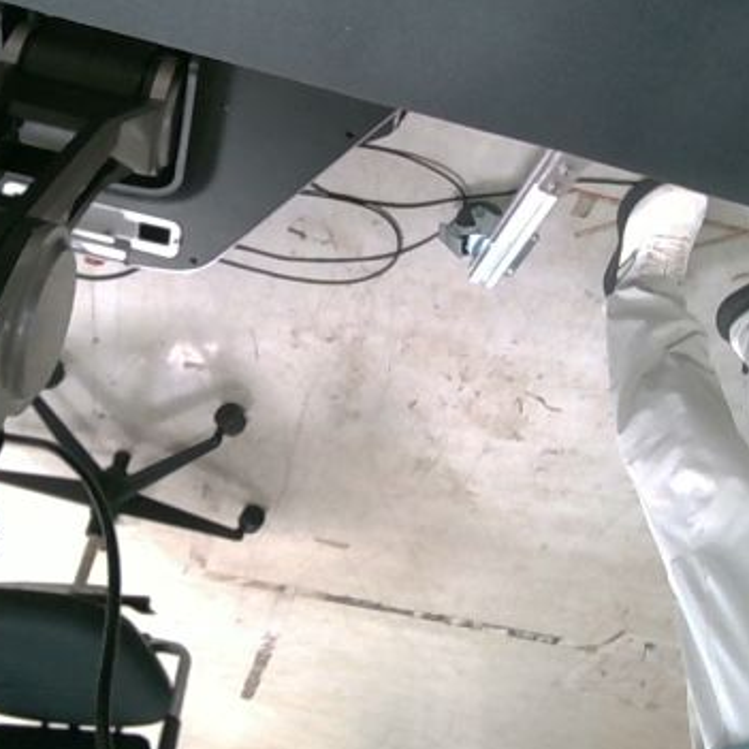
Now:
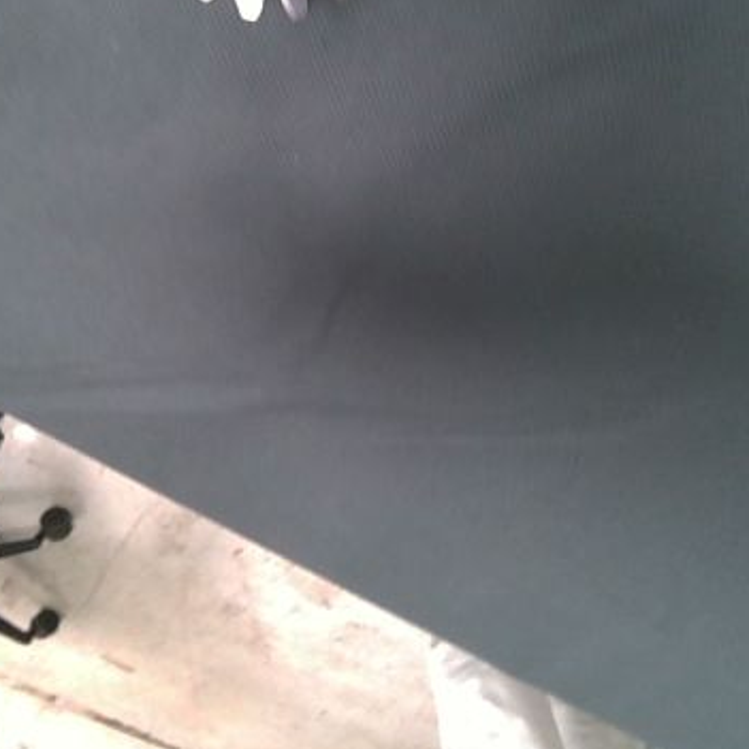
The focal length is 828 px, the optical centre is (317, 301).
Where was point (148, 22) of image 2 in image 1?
out of view
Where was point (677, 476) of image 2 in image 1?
out of view
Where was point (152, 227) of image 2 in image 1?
out of view
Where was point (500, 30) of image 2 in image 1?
out of view
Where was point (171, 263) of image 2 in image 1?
out of view
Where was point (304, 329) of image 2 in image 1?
out of view
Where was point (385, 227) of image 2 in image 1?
out of view
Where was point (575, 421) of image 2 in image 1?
out of view
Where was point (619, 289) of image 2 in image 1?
out of view
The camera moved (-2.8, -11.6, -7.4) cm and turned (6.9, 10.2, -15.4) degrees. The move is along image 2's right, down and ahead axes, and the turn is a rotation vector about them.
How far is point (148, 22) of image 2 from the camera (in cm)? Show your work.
In image 1: out of view, so can't triangulate
Estimated depth ≈ 16.1 cm
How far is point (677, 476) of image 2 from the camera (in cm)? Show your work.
In image 1: out of view, so can't triangulate
Estimated depth ≈ 21.4 cm
